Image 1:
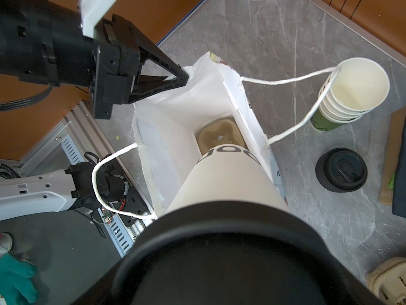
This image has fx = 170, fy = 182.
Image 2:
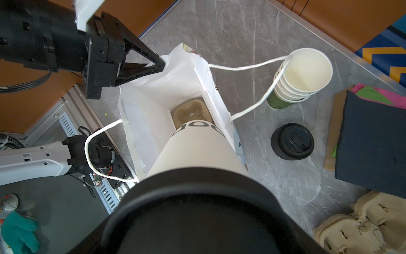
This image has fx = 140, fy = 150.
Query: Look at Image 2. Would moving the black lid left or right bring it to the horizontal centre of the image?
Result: left
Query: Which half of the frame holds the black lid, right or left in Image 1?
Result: right
